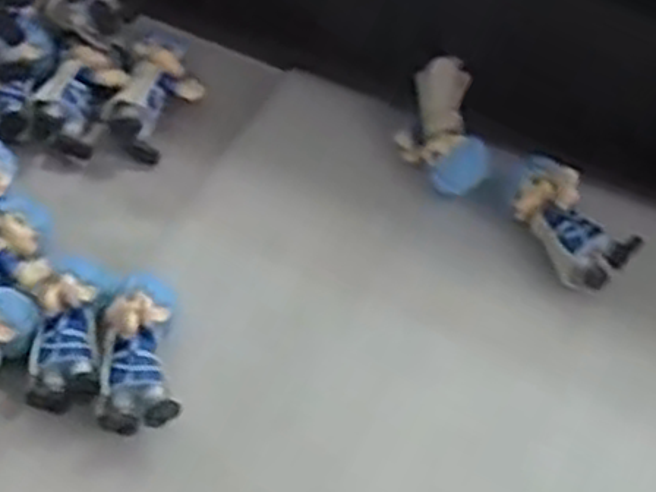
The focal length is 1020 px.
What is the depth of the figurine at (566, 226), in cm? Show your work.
Edge pixels: (523, 164), (624, 268)
Physical size ≈ 5.9 cm
Size in the image = √((624 − 523)² + (268 − 164)²) = 145 px
Distance from the camera = focal length × physical size / size in the image = 1020 × 5.9 / 145 = 41.5 cm
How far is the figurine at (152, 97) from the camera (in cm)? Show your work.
Edge pixels: (184, 45), (117, 143)
Physical size ≈ 5.3 cm
Size in the image = √((184 − 117)² + (143 − 45)²) = 119 px
Distance from the camera = focal length × physical size / size in the image = 1020 × 5.3 / 119 = 45.4 cm
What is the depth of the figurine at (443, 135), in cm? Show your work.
Edge pixels: (430, 59), (465, 194)
Physical size ≈ 6.1 cm
Size in the image = √((465 − 430)² + (194 − 59)²) = 139 px
Distance from the camera = focal length × physical size / size in the image = 1020 × 6.1 / 139 = 44.8 cm
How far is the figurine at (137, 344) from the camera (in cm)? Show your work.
Edge pixels: (132, 275), (131, 434)
Physical size ≈ 5.9 cm
Size in the image = √((132 − 131)² + (434 − 275)²) = 159 px
Distance from the camera = focal length × physical size / size in the image = 1020 × 5.9 / 159 = 37.8 cm
